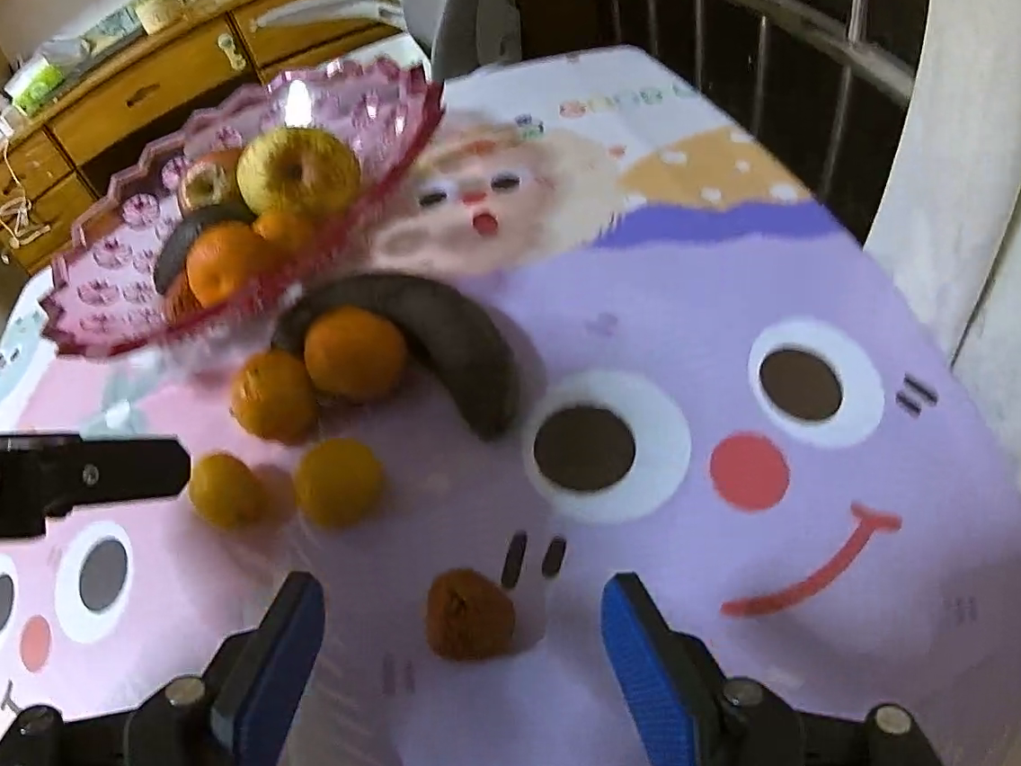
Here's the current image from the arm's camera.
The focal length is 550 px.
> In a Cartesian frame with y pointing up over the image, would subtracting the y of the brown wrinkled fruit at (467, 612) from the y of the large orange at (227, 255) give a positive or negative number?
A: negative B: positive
B: positive
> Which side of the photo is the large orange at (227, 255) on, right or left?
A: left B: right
A: left
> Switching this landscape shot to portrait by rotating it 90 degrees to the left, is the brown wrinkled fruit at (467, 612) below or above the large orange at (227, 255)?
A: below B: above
B: above
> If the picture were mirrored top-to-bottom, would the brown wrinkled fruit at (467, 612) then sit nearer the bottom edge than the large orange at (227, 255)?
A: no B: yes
A: no
